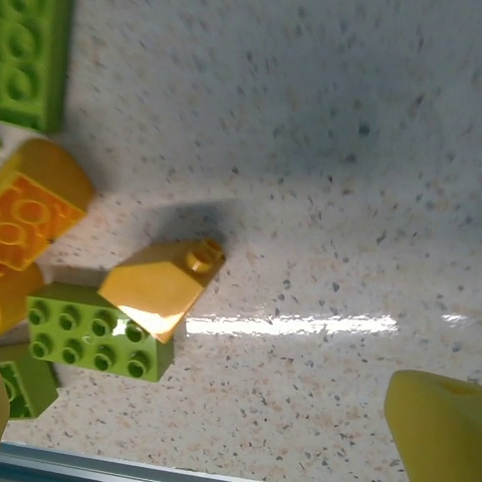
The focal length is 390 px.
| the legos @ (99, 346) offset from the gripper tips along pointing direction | 2.5 in |
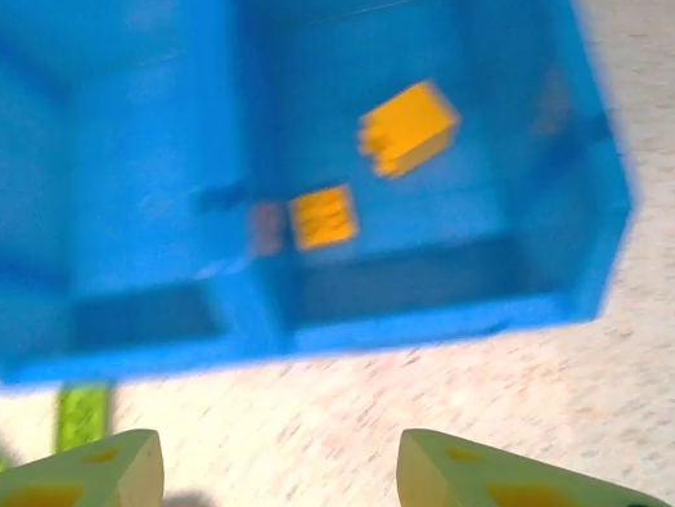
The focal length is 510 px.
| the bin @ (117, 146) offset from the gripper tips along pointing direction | 11.3 in |
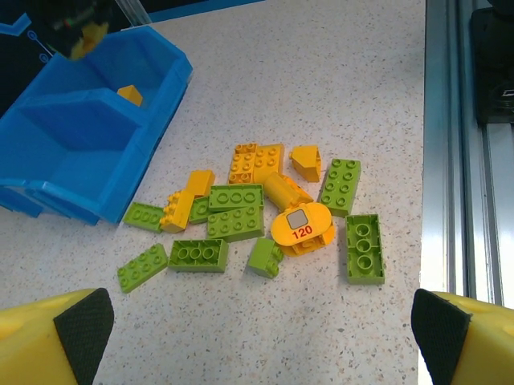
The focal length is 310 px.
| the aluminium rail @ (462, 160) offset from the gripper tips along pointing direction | 9.8 in |
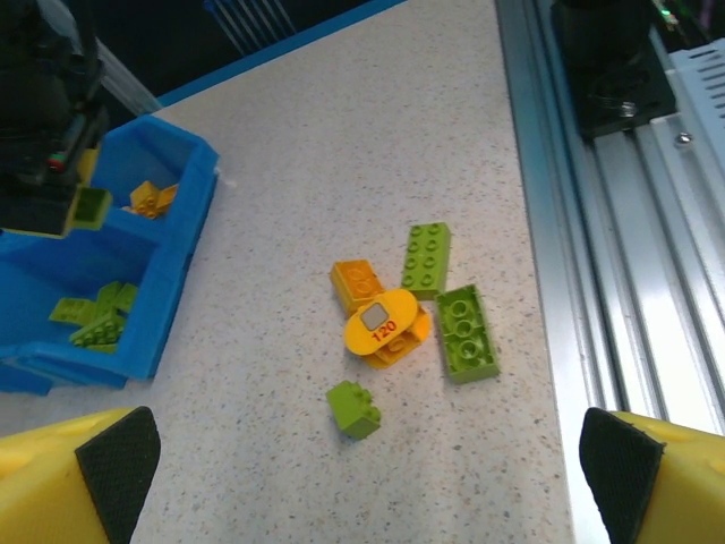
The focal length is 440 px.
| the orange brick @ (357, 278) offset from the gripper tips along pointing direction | 10.2 in |
